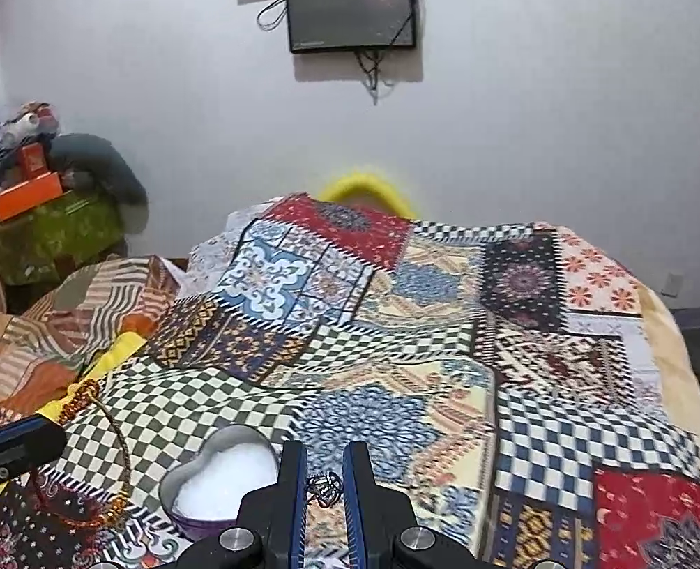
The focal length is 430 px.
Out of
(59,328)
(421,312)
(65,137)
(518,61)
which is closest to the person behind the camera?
(421,312)

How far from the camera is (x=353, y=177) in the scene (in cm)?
145.0

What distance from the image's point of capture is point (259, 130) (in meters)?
1.43

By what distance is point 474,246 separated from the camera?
784 millimetres

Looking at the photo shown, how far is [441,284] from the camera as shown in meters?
0.70

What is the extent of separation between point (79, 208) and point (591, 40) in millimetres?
1881

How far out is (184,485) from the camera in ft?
0.96

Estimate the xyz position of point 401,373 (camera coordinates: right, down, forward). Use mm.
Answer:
(52, 88, 422)

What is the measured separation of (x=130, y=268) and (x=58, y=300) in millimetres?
238

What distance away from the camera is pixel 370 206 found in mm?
1465

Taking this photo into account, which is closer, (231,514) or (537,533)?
(537,533)

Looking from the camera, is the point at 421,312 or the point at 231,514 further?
the point at 421,312

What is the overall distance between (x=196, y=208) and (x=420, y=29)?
3.490ft

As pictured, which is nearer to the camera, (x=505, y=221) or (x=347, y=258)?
(x=347, y=258)

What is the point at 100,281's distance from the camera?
3.367ft

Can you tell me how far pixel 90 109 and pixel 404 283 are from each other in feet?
5.23

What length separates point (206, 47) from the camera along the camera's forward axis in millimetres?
1312

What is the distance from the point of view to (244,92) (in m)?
1.38

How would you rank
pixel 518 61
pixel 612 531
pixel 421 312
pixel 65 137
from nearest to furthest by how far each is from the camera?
1. pixel 612 531
2. pixel 421 312
3. pixel 518 61
4. pixel 65 137

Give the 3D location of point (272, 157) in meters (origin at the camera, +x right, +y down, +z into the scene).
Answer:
(-0.267, -0.458, 1.472)

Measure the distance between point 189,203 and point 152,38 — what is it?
2.286 ft

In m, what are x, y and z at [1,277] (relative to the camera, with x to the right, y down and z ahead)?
(-1.449, -0.094, 1.381)

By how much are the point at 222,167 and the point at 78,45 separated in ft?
2.96
